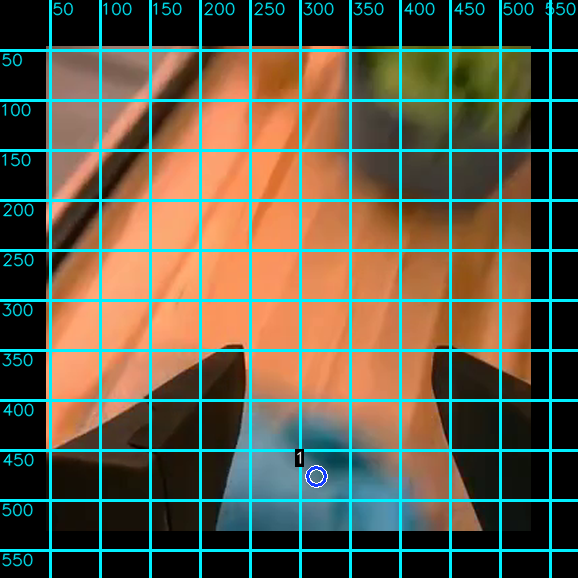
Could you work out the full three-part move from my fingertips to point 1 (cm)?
Left: 0.4 cm; down: 11.7 cm; forward: 8.9 cm
